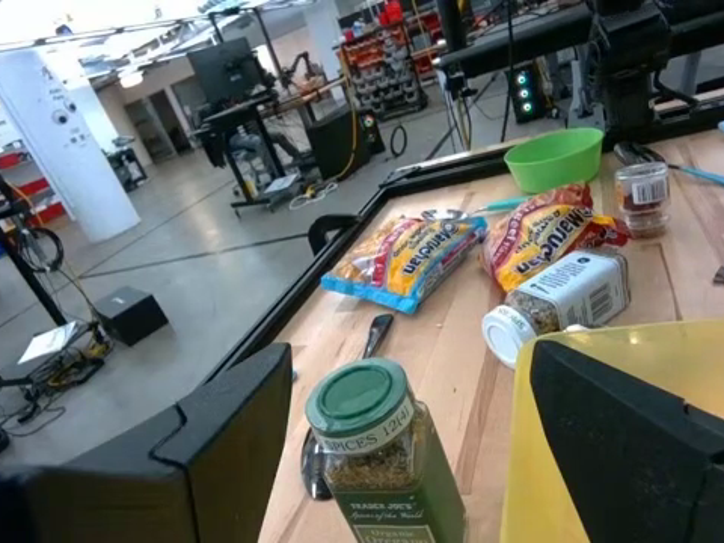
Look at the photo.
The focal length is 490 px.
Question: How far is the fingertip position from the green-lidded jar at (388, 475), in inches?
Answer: ~4.4 in.

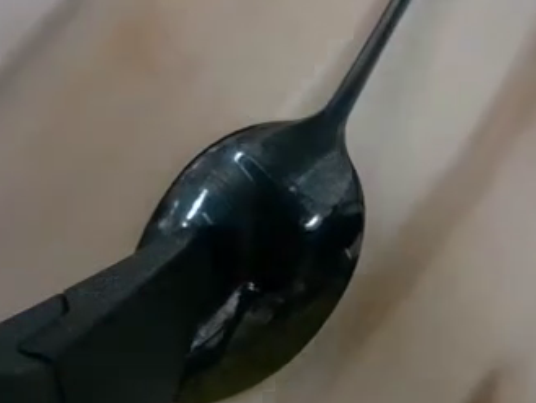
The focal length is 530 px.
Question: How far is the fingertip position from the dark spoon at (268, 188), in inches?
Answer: ~1.1 in.

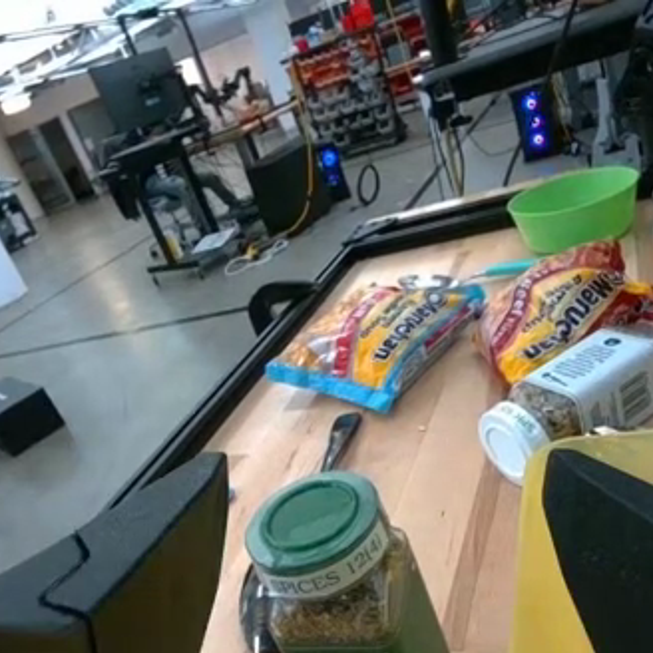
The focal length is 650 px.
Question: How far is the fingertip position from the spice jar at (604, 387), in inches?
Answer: ~9.9 in.

